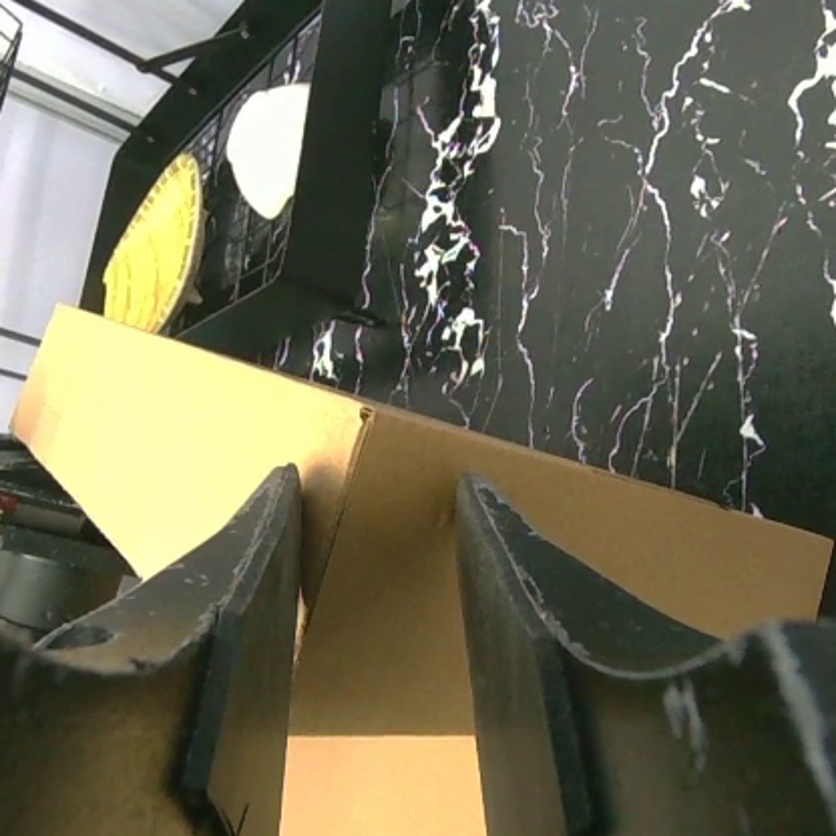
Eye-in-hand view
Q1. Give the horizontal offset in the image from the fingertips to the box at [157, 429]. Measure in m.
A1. left: 0.062 m

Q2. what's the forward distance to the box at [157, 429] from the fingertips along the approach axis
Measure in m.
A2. 0.048 m

